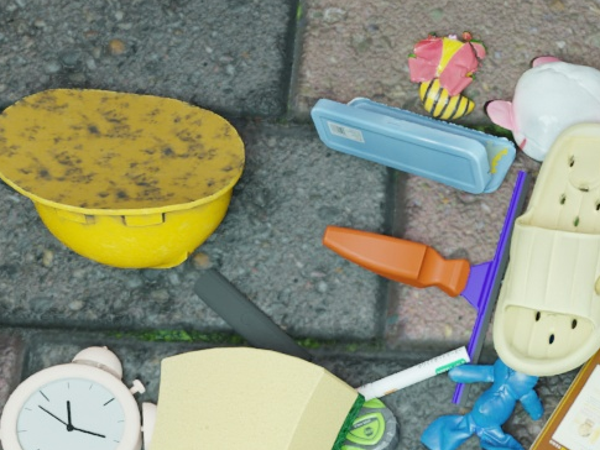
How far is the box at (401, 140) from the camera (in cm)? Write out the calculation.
Edge pixels: (310, 113), (509, 170)
Real span across the view ≈ 21.3 cm
Apparent span = √((509 - 310)² + (170 - 113)²) = 207 px
Focal length ≈ 1140 px
Distance = focal length × real span / apparent span = 1140 × 21.3 / 207 = 117.3 cm
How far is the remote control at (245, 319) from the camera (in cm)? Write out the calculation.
Edge pixels: (204, 269), (305, 359)
Real span across the view ≈ 13.9 cm
Apparent span = √((305 - 204)² + (359 - 269)²) = 135 px
Distance = focal length × real span / apparent span = 1140 × 13.9 / 135 = 117.4 cm
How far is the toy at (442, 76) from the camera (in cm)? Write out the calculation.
Edge pixels: (447, 35), (447, 120)
Real span across the view ≈ 9.2 cm
Apparent span = 120 - 35 = 85 px
Distance = focal length × real span / apparent span = 1140 × 9.2 / 85 = 123.4 cm
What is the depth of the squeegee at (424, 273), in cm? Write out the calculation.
Edge pixels: (322, 241), (509, 241)
Real span across the view ≈ 19.0 cm
Apparent span = 509 - 322 = 187 px
Distance = focal length × real span / apparent span = 1140 × 19.0 / 187 = 115.8 cm
